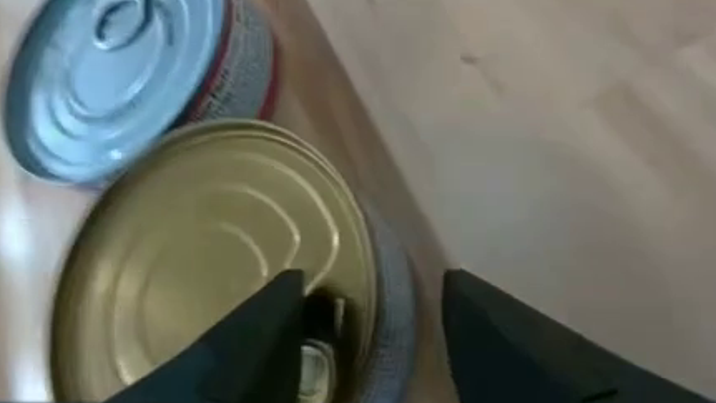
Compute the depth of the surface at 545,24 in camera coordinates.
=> ~14.0cm
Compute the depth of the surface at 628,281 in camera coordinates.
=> ~11.5cm
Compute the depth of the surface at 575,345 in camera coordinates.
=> ~7.4cm
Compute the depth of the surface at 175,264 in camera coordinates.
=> ~12.2cm
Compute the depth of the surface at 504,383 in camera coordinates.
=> ~7.9cm
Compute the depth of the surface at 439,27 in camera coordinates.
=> ~15.2cm
